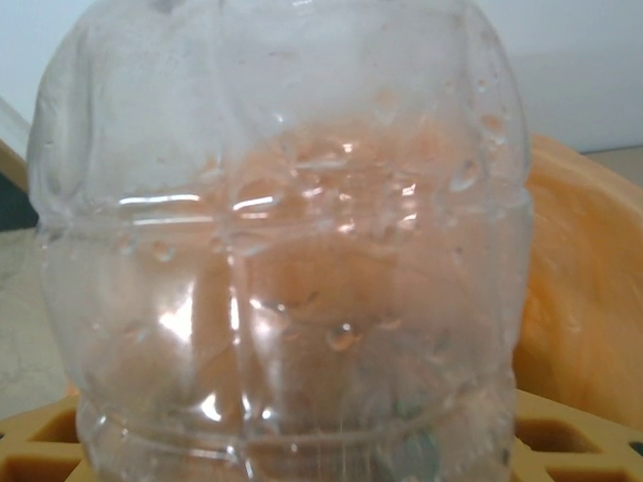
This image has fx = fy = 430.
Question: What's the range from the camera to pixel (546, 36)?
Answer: 42.8 cm.

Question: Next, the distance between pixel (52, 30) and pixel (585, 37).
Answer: 55.5 cm.

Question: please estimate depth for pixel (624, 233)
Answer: 17.8 cm.

